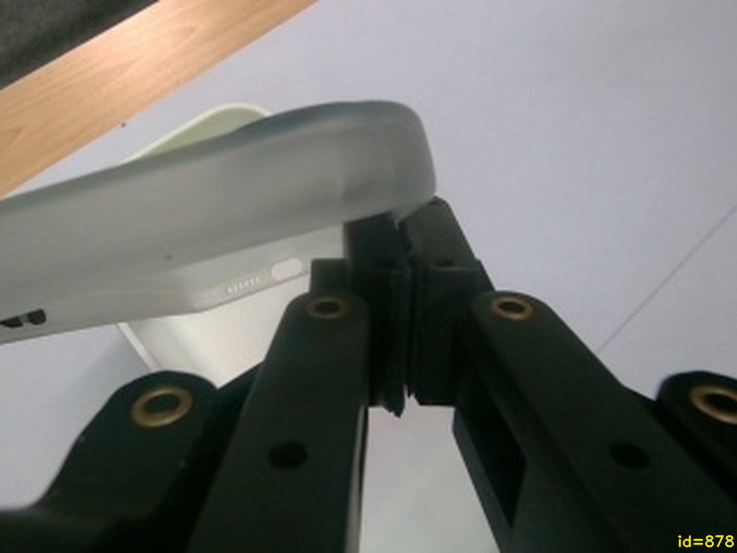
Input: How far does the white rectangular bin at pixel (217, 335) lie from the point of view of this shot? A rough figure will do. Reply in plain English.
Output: 268 mm.
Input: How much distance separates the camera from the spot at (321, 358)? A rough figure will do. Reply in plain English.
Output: That's 71 mm.
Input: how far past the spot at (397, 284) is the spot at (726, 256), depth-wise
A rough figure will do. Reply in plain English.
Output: by 210 mm
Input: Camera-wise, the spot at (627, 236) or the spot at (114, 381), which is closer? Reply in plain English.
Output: The spot at (114, 381) is nearer the lens.
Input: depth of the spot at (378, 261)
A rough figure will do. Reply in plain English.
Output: Roughly 91 mm.
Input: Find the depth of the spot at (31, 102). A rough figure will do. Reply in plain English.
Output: Approximately 340 mm.
